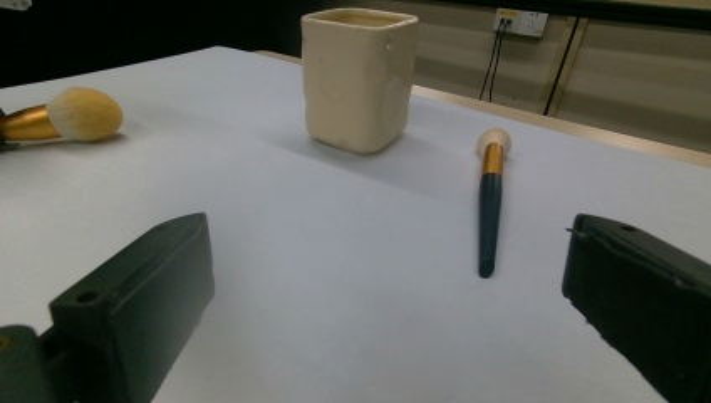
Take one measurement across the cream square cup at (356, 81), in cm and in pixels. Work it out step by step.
True size ≈ 9.6 cm
Opposite edges: (304, 81), (411, 81)
Apparent size = 411 - 304 = 107 px
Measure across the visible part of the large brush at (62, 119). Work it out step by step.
True size ≈ 4.0 cm
Opposite edges: (62, 93), (62, 138)
Apparent size = 138 - 93 = 45 px
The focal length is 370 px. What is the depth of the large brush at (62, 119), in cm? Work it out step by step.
Depth = focal length × true size / apparent size = 370 × 4.0 / 45 = 32.9 cm
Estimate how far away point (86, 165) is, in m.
0.30
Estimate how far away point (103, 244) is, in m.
0.23
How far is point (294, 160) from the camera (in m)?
0.32
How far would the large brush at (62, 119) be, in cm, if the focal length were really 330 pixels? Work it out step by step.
Depth = focal length × true size / apparent size = 330 × 4.0 / 45 = 29.3 cm
